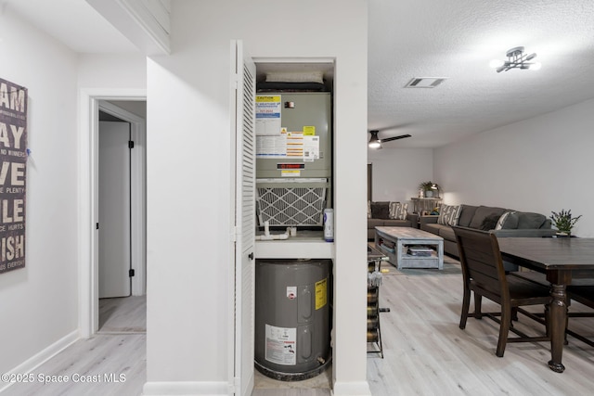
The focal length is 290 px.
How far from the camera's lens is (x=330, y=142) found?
1.89 meters

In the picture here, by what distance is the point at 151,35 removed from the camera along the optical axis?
4.91ft

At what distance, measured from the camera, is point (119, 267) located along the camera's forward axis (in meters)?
3.25

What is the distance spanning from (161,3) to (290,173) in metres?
1.19

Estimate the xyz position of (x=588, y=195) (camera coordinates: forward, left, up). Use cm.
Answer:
(384, -393, 4)

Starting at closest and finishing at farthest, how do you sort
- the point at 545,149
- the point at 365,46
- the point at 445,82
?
the point at 365,46 < the point at 445,82 < the point at 545,149

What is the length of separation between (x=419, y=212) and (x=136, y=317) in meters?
6.97

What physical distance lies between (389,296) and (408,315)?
0.52 metres

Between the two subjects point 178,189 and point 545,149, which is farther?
point 545,149

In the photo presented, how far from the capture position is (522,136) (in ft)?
16.2

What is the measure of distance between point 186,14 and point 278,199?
1.24 meters

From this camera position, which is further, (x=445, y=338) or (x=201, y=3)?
(x=445, y=338)

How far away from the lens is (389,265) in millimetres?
4859

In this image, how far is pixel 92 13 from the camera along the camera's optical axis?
1.86 meters

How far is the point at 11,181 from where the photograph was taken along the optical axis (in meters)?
1.81

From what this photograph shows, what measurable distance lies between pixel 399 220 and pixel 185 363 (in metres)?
6.34

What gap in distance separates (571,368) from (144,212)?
13.2 feet

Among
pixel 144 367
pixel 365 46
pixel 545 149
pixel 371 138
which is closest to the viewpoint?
pixel 365 46

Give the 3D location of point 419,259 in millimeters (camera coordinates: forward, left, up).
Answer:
(4539, -1957, -975)

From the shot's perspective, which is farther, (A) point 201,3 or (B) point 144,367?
(B) point 144,367

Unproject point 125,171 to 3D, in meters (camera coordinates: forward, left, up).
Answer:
(3.25, 1.95, 0.31)

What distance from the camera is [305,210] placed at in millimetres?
1956

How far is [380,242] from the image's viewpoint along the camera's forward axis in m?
5.79
